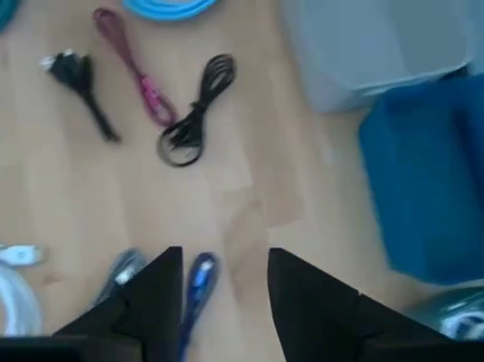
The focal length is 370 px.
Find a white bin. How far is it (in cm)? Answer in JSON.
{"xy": [374, 45], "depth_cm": 41.5}
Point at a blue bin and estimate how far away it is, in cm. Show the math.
Pixel: (459, 197)
Edges: (431, 83), (480, 278)
Size in pixels = √((480 - 431)² + (278 - 83)²) = 201 px
Physical size ≈ 19.3 cm
Depth = focal length × physical size / size in pixels = 370 × 19.3 / 201 = 35.5 cm
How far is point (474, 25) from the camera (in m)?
0.43
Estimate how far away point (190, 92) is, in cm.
40.4
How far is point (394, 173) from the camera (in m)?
0.34
